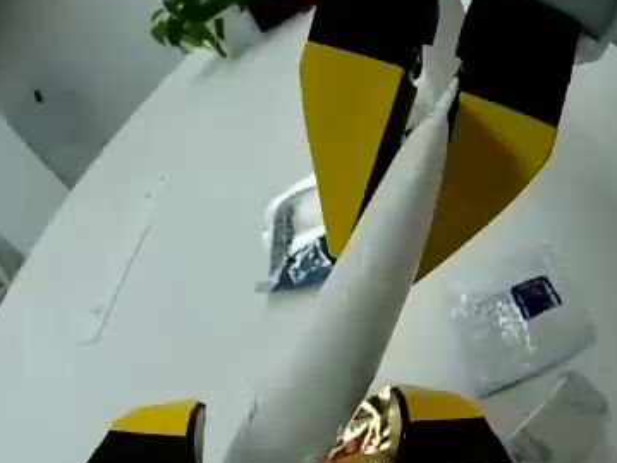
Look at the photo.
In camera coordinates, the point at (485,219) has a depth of 67mm.
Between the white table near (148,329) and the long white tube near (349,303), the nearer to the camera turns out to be the long white tube.
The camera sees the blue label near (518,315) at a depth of 153mm.
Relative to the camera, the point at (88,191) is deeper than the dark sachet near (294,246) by 506mm.
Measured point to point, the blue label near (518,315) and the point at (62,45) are 3228mm apart.
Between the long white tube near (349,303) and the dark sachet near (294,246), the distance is 200mm.
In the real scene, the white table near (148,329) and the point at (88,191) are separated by 650mm, point to point.
